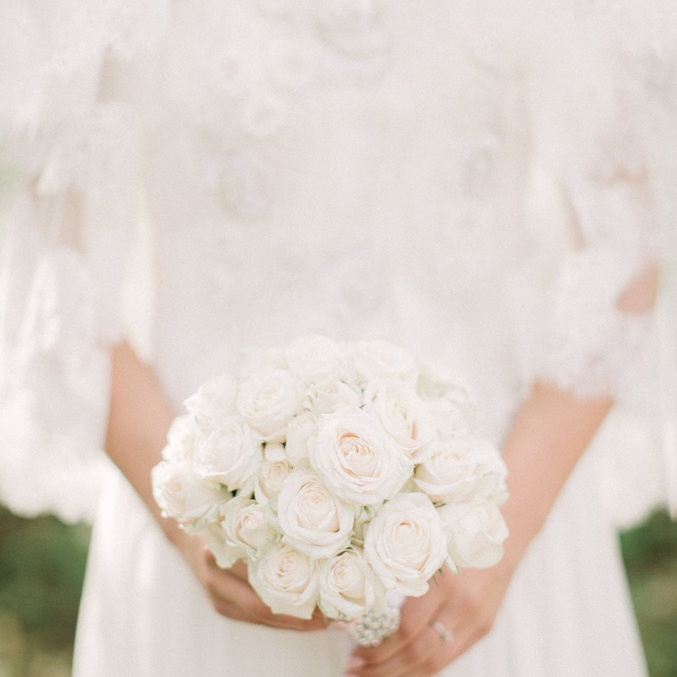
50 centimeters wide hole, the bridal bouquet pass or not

yes

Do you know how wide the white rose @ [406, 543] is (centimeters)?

5 centimeters

